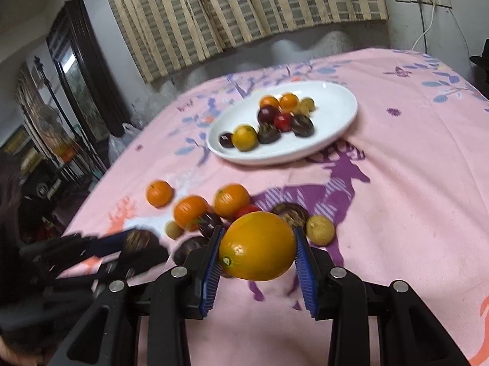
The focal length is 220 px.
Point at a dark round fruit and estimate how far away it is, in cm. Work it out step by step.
Pixel: (302, 125)
Endpoints: (291, 125), (313, 125)
Span in the image = 313 - 291 = 22 px
Actual span ~ 3.2 cm
Distance = focal length * actual span / span in the image = 220 * 3.2 / 22 = 32.0 cm
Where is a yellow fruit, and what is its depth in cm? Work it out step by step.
Pixel: (245, 137)
Endpoints: (237, 147), (253, 127)
Span in the image = sqrt((253 - 237)**2 + (147 - 127)**2) = 26 px
Actual span ~ 3.8 cm
Distance = focal length * actual span / span in the image = 220 * 3.8 / 26 = 32.2 cm
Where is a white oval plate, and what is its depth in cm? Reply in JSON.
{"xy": [334, 112], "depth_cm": 33.1}
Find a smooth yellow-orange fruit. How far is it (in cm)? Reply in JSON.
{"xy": [259, 244], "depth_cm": 9.2}
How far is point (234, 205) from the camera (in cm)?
22.3
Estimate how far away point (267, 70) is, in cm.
61.1
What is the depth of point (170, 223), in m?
0.249
